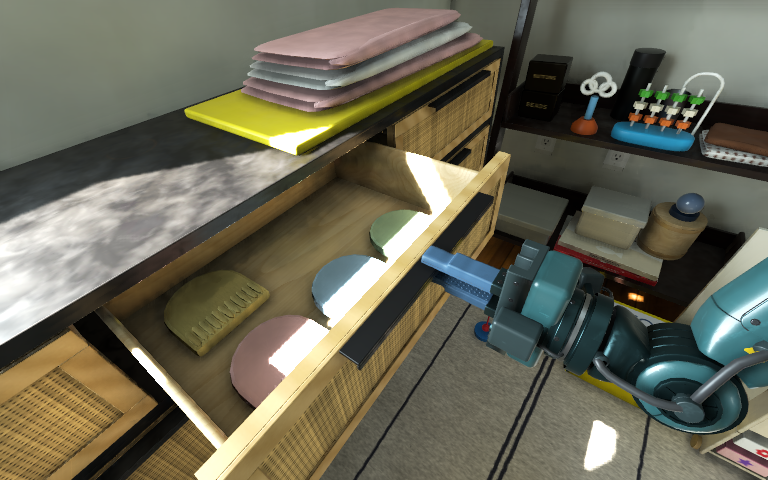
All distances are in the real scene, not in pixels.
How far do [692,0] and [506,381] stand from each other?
131.2 cm

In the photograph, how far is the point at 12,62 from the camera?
0.500 metres

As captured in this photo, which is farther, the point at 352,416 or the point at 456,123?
the point at 456,123

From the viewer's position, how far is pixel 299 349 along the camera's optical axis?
0.409 meters

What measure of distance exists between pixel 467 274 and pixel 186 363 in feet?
1.210

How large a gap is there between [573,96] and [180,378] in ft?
4.948

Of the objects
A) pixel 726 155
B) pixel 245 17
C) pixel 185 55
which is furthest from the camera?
pixel 726 155

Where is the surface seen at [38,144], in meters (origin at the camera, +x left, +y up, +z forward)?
(0.575, 0.159, 0.554)

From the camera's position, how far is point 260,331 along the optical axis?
43.1cm

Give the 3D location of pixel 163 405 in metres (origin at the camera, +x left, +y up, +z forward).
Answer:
(0.275, -0.207, 0.415)

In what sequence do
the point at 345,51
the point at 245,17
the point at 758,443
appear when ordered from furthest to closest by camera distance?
the point at 758,443 > the point at 245,17 > the point at 345,51

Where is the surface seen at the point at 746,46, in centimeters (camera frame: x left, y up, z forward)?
(-108.6, 58.0, 99.7)

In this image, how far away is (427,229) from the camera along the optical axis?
380mm

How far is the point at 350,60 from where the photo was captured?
528 millimetres

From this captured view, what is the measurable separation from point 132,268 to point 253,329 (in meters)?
0.161

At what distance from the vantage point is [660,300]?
1323 mm

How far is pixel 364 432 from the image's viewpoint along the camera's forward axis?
3.330ft

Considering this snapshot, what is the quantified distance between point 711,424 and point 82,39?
35.81 inches

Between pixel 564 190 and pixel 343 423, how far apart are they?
1514 mm

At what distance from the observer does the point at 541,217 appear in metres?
1.335

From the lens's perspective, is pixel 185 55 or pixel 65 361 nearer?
pixel 65 361

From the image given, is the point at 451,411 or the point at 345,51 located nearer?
the point at 345,51

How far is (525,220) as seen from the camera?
132.6cm
